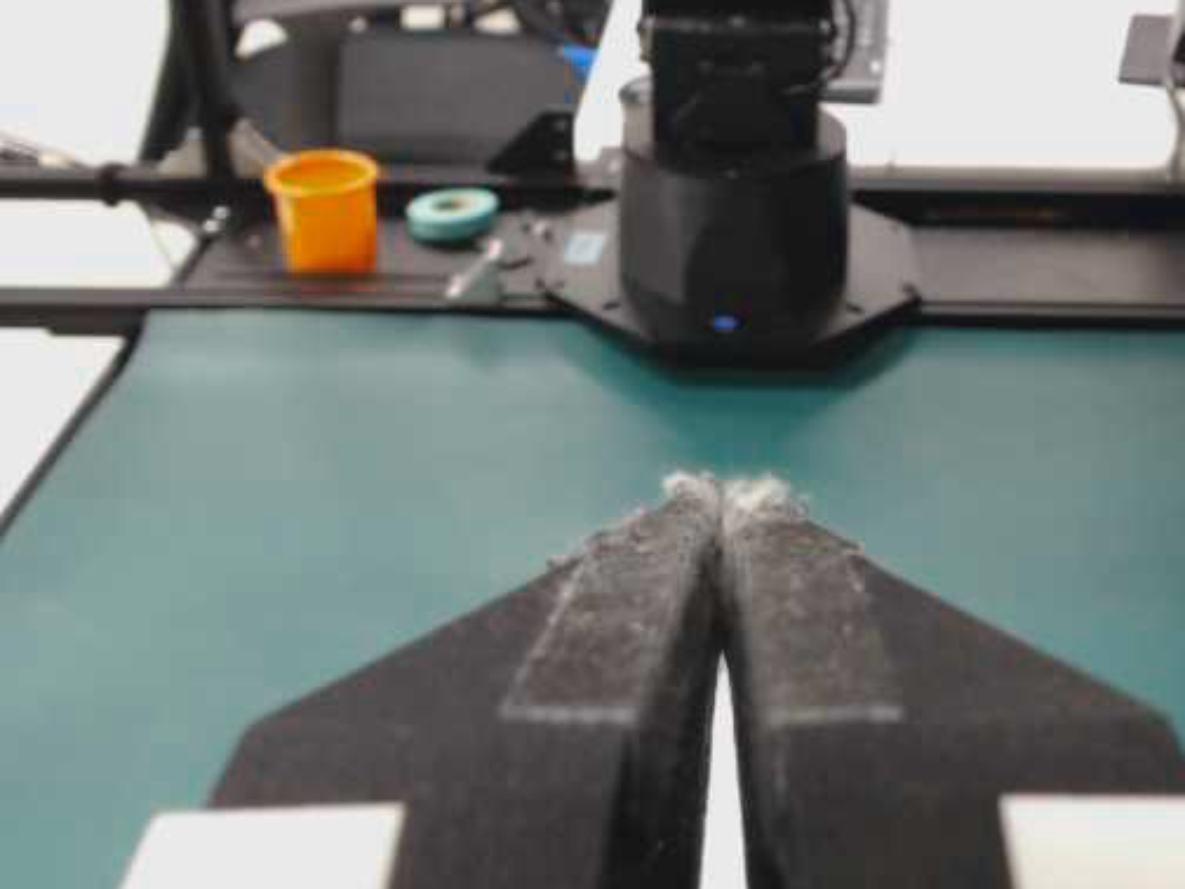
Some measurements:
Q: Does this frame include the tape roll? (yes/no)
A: Yes
